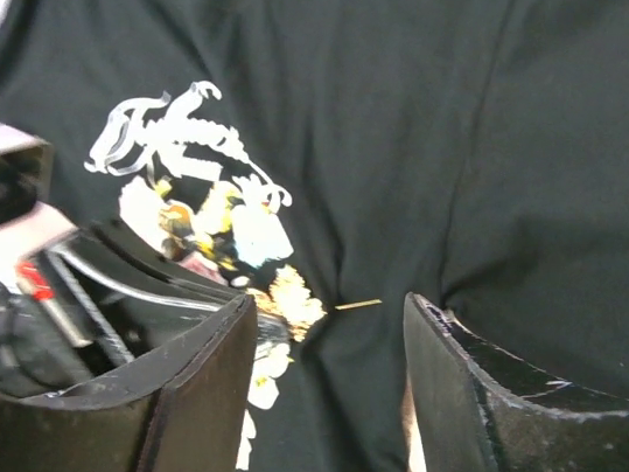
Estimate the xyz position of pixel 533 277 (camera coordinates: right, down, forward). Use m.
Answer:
(0.094, 0.018, 0.193)

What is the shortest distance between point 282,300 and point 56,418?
220 mm

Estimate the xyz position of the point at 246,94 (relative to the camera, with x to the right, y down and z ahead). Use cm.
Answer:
(-4.2, -8.9, 29.2)

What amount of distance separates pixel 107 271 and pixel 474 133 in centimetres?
19.0

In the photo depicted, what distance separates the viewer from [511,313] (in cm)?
19.5

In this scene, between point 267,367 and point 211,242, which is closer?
point 267,367

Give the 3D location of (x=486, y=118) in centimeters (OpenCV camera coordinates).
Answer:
(8.0, -5.5, 21.2)

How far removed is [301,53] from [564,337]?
20.8cm

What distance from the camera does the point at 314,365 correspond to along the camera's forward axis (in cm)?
24.8

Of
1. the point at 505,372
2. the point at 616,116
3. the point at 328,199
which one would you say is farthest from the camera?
the point at 328,199

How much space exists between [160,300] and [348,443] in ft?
0.393

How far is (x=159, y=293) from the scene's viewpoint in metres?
0.235

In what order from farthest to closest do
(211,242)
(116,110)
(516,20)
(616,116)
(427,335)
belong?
(116,110), (211,242), (516,20), (616,116), (427,335)

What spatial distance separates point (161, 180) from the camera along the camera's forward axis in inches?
13.06

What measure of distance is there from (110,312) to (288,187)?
0.116 m

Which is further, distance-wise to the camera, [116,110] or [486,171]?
[116,110]

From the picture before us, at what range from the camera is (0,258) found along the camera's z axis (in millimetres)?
220

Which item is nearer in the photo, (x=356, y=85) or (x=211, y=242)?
(x=356, y=85)

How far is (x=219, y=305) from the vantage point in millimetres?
241

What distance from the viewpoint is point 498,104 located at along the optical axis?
211 millimetres

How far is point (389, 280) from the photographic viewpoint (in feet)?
0.742

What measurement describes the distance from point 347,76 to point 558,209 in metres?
0.134

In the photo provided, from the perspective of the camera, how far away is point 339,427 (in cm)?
23.5
